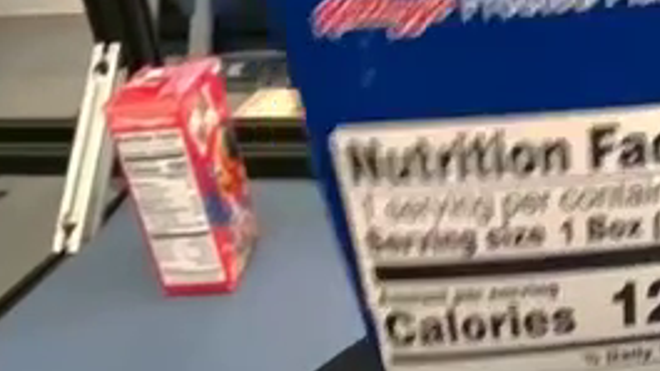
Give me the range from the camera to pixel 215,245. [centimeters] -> 47.5 centimetres
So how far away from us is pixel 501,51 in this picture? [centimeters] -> 6.6 centimetres
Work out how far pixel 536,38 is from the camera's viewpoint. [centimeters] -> 6.5 centimetres
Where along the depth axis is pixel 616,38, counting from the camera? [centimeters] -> 6.4 centimetres
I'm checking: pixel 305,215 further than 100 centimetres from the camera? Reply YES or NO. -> NO
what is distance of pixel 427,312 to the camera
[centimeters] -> 8.1 centimetres
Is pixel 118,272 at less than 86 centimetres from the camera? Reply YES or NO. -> YES
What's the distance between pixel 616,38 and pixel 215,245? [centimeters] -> 42.2 centimetres
